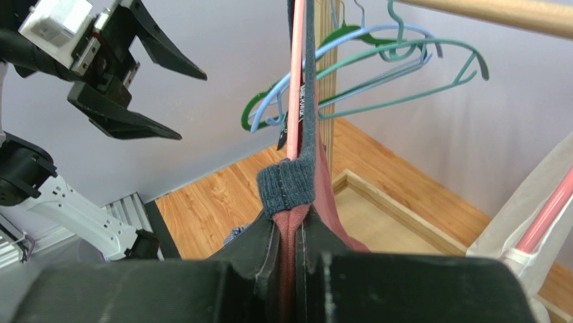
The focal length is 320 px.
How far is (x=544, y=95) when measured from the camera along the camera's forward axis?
1.951ft

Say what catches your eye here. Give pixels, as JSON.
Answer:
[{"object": "pink hanger", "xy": [296, 78]}]

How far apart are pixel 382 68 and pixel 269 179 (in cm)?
90.0

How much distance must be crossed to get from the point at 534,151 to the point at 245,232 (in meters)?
0.77

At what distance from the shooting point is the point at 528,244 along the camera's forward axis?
0.27 metres

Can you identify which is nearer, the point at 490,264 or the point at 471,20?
the point at 490,264

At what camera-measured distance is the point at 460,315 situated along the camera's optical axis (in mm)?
30

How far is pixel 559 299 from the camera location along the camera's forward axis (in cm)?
64.4

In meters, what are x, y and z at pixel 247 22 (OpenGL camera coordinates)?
(-0.107, 0.381, -0.867)

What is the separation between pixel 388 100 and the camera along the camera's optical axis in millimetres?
942

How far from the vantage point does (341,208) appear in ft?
2.80

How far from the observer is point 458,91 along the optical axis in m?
0.74

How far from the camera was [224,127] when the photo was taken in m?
1.00

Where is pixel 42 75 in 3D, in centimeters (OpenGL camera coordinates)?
(-52.8, 18.5, -68.0)

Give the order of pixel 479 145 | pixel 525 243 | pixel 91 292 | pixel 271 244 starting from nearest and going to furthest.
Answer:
pixel 91 292 < pixel 271 244 < pixel 525 243 < pixel 479 145

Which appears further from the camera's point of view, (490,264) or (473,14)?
(473,14)

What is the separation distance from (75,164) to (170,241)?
1.039 ft

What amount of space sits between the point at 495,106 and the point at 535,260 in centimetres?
50.9
